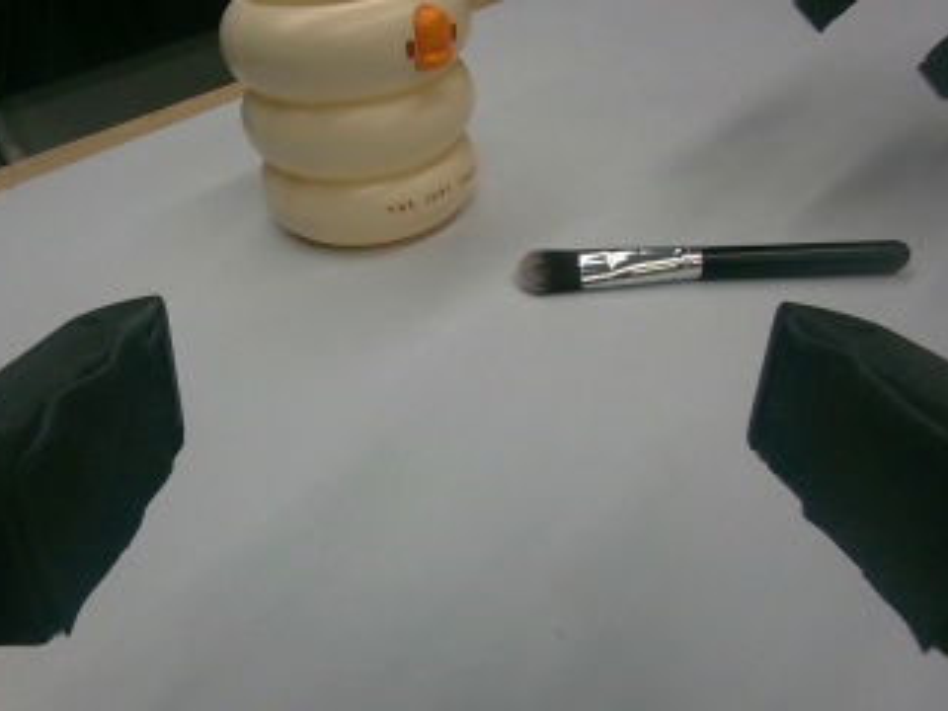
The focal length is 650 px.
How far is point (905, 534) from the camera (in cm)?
7.0
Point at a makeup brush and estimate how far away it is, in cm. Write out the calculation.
Location: (558, 271)
Opposite edges: (516, 273), (904, 261)
Size in the image = √((904 − 516)² + (273 − 261)²) = 388 px
True size ≈ 14.2 cm
Depth = focal length × true size / size in the image = 650 × 14.2 / 388 = 23.8 cm
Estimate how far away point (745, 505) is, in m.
0.172
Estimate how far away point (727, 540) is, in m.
0.164
